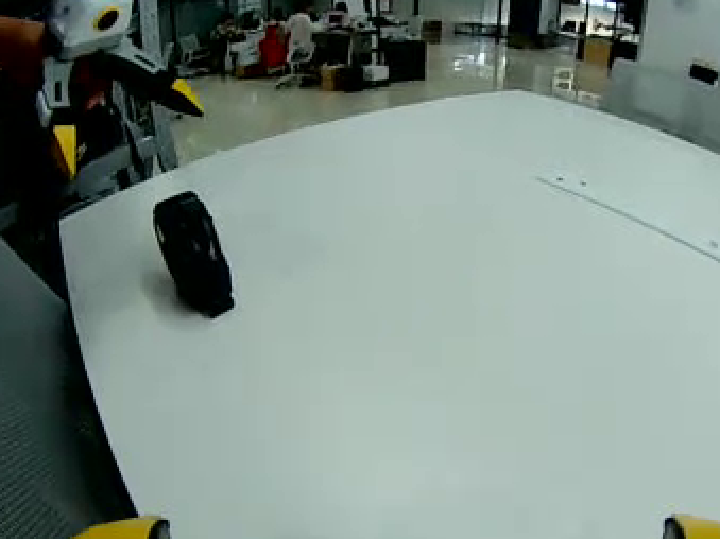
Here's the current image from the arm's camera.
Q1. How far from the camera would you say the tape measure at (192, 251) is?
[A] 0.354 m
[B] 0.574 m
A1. A

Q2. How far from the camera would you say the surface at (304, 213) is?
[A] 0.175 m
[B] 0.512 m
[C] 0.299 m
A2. B

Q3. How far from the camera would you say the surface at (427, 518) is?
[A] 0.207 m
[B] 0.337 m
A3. A

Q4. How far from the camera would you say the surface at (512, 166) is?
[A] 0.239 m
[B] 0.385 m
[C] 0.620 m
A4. C

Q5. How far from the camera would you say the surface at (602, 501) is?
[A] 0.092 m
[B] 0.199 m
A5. B

